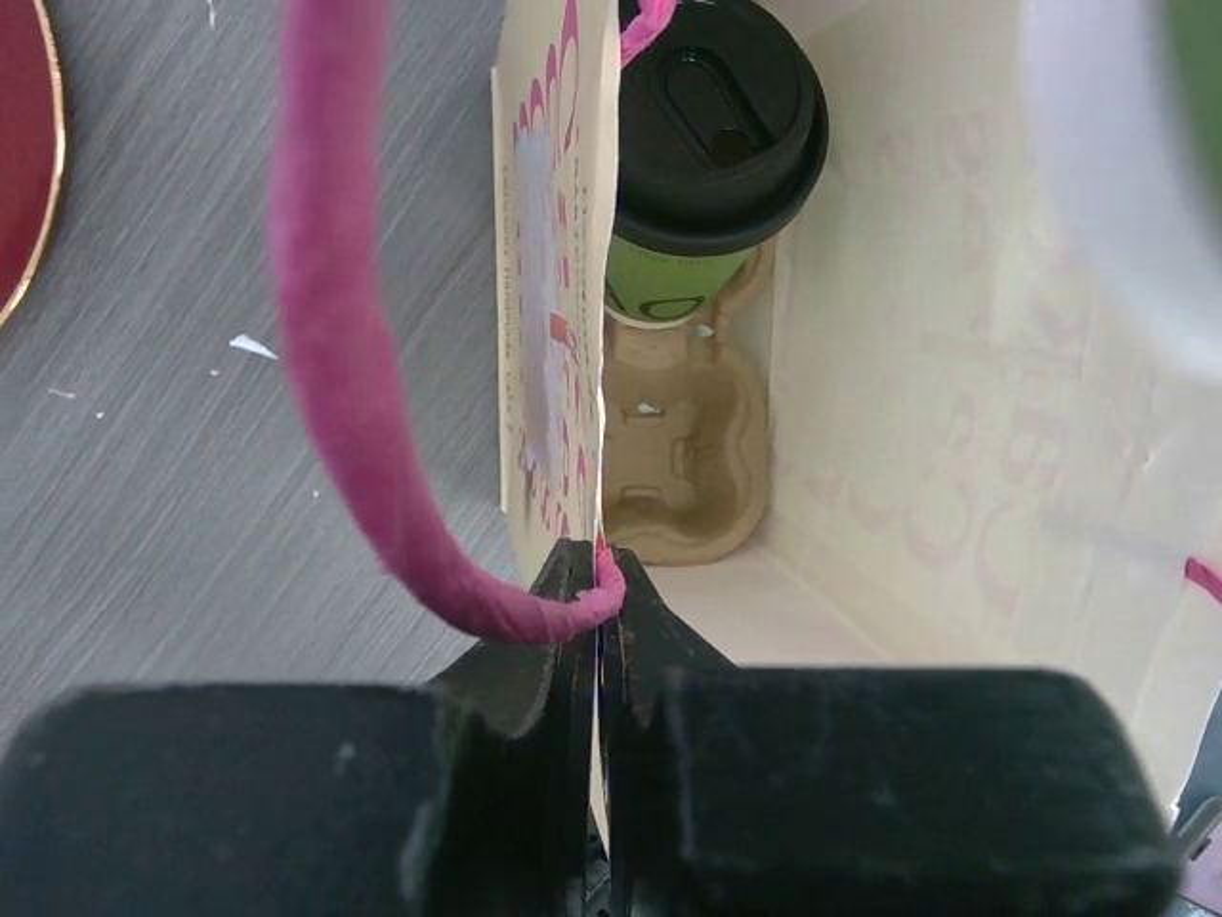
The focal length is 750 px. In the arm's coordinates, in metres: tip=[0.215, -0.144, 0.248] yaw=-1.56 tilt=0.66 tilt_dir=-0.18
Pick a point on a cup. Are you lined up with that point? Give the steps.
Cup: at (722, 106)
Where the gripper would land, going straight down: (532, 391)
Gap right in the picture ≈ 0.051 m
Gap up in the picture ≈ 0.103 m
Picture right, in the arm's axes = (cos(yaw), sin(yaw)) = (cos(-1.56), sin(-1.56)) = (0.011, -1.000)
Picture up, in the arm's axes = (-sin(yaw), cos(yaw)) = (1.000, 0.011)
Move = gap right × picture right + gap up × picture up = 0.051 × (0.011, -1.000) + 0.103 × (1.000, 0.011) = (0.104, -0.050) m
Goal = tip + move = (0.215, -0.144) + (0.104, -0.050) = (0.319, -0.194) m
Length of the move = √(0.104² + (-0.050)²) = 0.115 m
Lined up (within 0.02 m)? 0.115 ≥ 0.02, so no
